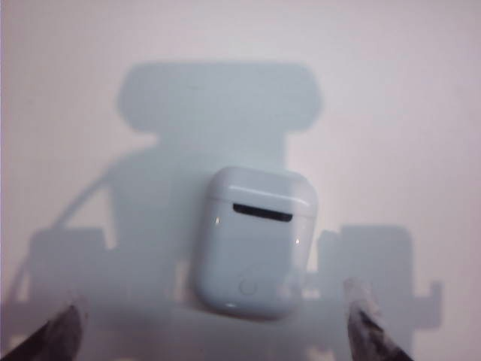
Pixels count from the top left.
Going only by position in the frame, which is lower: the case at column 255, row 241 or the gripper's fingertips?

the gripper's fingertips

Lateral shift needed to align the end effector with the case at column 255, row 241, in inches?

right: 0.5

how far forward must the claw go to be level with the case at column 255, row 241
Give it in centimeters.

3.1

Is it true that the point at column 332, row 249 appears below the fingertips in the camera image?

no

